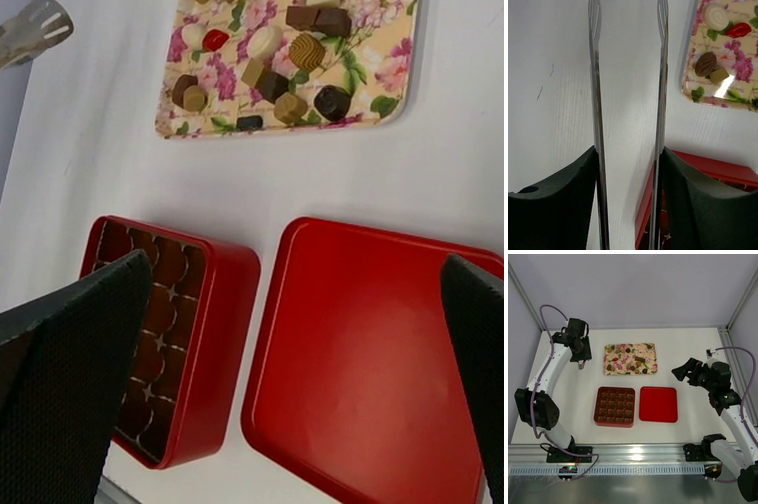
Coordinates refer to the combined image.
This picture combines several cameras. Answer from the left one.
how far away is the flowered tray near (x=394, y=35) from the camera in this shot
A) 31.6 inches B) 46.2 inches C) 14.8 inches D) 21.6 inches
C)

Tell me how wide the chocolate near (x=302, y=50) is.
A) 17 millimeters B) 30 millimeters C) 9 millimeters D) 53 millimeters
B)

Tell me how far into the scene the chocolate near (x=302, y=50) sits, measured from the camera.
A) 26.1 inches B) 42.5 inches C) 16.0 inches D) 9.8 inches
C)

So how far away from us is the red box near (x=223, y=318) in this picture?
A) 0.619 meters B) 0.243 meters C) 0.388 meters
C)

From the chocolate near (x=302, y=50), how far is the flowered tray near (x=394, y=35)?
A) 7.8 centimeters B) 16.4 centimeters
A)

